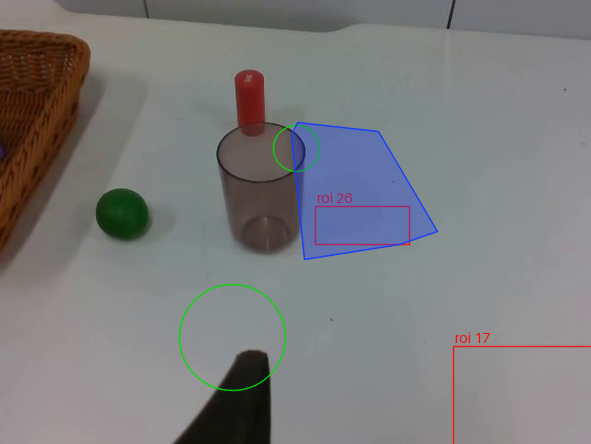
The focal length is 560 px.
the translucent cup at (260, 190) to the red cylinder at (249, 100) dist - 17.8 centimeters
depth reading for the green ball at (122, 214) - 47.9 centimeters
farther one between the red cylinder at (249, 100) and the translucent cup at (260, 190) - the red cylinder
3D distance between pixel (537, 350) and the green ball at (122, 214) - 35.2 centimeters
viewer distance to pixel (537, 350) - 43.5 centimeters
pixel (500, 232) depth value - 51.2 centimeters
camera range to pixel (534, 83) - 66.1 centimeters
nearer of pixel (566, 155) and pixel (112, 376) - pixel (112, 376)
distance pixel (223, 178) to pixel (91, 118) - 25.8 centimeters
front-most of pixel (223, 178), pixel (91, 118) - pixel (223, 178)
